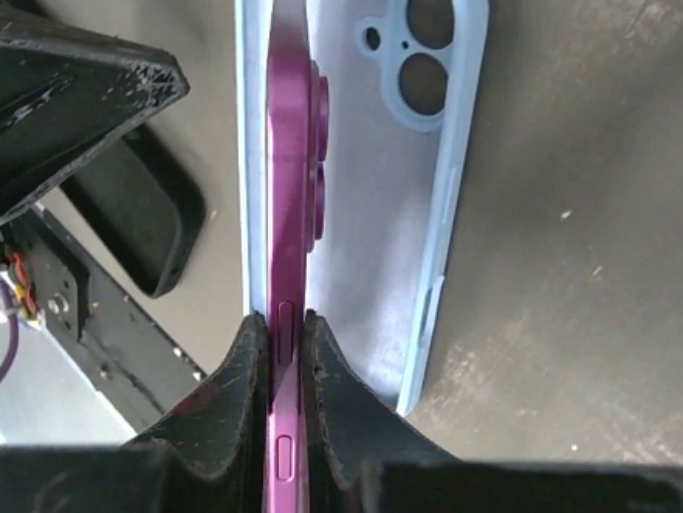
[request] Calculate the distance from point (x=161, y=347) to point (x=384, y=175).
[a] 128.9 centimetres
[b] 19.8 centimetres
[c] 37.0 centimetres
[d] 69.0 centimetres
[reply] b
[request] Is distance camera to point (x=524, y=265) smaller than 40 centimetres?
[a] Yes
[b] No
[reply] a
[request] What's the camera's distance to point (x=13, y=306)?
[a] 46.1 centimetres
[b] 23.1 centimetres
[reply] a
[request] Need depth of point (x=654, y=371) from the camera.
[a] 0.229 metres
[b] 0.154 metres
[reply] b
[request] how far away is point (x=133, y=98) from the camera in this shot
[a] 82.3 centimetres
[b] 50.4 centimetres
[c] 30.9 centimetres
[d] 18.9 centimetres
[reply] d
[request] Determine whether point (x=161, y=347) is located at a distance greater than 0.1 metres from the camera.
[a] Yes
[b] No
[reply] a
